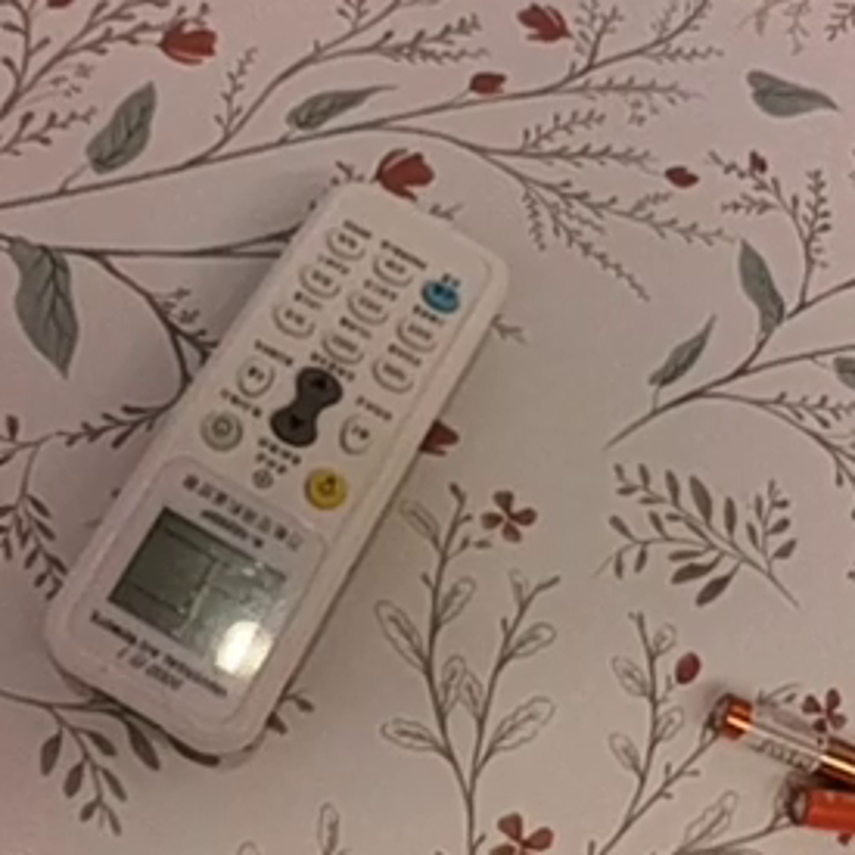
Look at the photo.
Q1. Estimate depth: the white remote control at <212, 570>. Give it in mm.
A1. It's about 206mm away.

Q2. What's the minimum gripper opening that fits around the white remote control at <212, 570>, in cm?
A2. About 4.8cm across.

